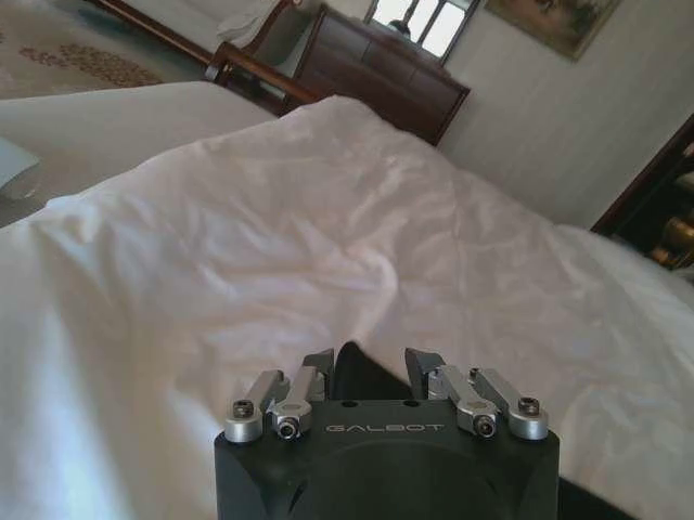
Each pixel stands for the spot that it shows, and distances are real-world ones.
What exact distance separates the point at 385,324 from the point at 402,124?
9.164 ft

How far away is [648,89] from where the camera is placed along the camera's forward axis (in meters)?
3.131

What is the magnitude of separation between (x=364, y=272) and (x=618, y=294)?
0.903 m

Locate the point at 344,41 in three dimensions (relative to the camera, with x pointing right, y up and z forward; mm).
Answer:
(-33, 1517, 2883)

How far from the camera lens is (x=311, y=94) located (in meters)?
1.667

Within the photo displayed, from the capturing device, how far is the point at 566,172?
11.362 ft

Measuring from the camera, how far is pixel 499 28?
3.121 metres

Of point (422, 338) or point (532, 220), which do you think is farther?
point (532, 220)

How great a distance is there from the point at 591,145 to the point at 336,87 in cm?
205.4

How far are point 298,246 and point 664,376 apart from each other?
773 millimetres

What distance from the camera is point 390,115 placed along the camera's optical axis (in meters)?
3.021

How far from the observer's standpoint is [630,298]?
1.251m

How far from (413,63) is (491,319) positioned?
8.737 feet

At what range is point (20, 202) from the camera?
0.601 metres

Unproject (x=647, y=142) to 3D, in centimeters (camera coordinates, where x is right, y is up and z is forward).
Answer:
(230.6, 95.0, 327.6)

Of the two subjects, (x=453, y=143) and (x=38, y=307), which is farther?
(x=453, y=143)

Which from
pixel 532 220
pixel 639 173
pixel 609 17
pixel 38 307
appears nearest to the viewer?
pixel 38 307

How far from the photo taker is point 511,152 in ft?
11.377

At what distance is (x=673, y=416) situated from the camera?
701 mm

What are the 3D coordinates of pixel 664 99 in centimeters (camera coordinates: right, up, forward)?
(233.1, 123.2, 314.2)

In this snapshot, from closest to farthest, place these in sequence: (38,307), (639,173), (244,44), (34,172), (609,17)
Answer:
1. (38,307)
2. (34,172)
3. (244,44)
4. (609,17)
5. (639,173)

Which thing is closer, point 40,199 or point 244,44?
point 40,199

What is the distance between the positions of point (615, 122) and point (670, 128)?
0.396 m
